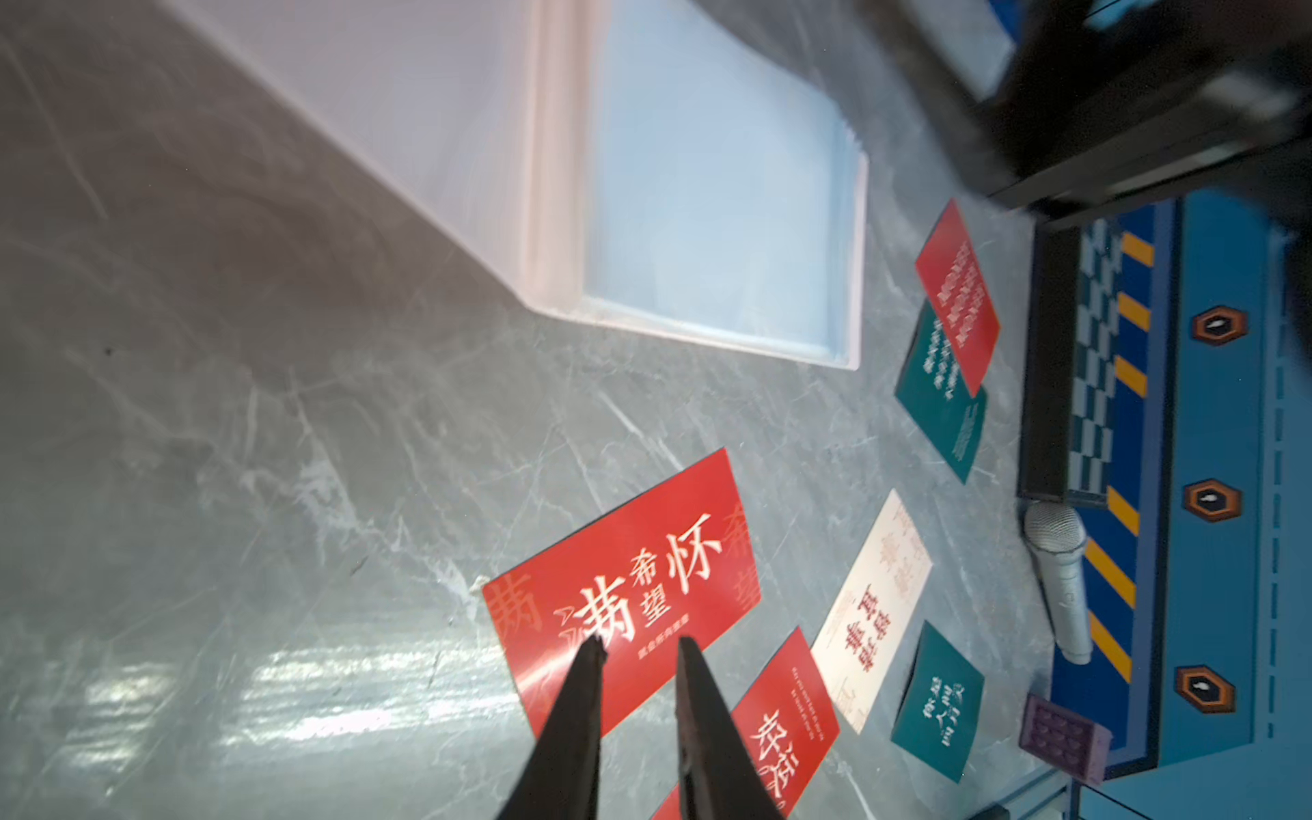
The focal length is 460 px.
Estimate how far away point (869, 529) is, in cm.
33.5
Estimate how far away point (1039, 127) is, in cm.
13.2
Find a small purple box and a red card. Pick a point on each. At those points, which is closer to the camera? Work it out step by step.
Small purple box: at (1063, 739), depth ~ 47.0 cm
Red card: at (649, 579), depth ~ 22.9 cm
Comparison: 22.9 < 47.0
Answer: red card
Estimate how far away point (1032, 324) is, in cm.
48.7
